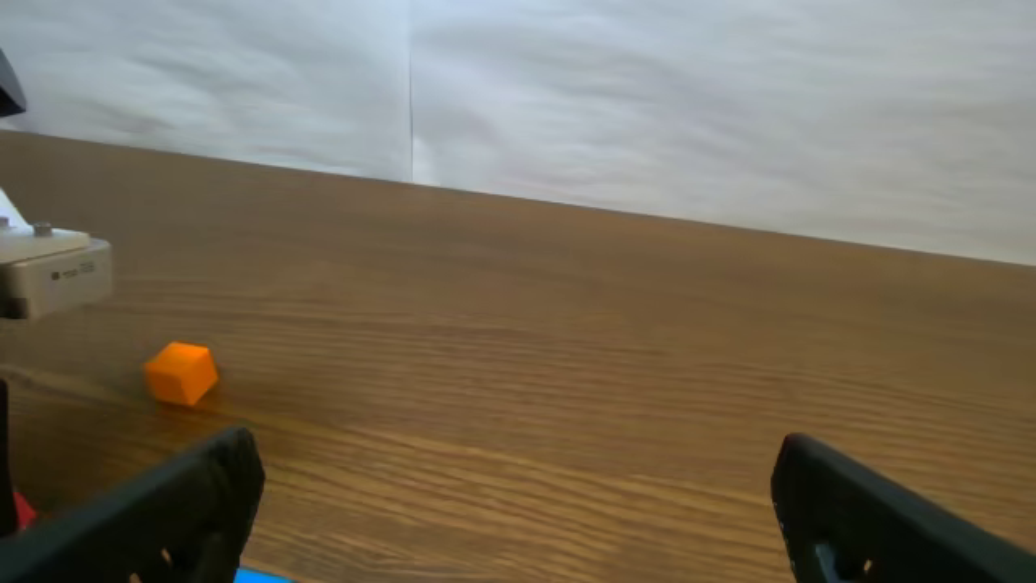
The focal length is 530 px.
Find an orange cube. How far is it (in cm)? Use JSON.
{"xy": [182, 374], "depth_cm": 32.0}
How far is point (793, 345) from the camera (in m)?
0.427
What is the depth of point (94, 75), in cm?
65.1
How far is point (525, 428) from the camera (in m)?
0.333
